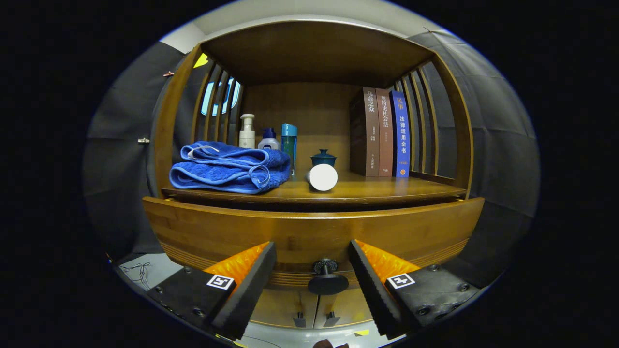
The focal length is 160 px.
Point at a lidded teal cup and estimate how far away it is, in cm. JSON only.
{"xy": [323, 157], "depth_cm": 40.3}
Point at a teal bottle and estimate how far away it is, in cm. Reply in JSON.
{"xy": [289, 142], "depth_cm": 37.3}
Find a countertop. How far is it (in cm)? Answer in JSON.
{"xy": [367, 189], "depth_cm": 22.8}
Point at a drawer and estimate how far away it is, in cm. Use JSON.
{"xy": [309, 226], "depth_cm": 13.8}
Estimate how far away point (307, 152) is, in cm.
51.3
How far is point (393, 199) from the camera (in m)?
0.181
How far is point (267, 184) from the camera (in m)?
0.192
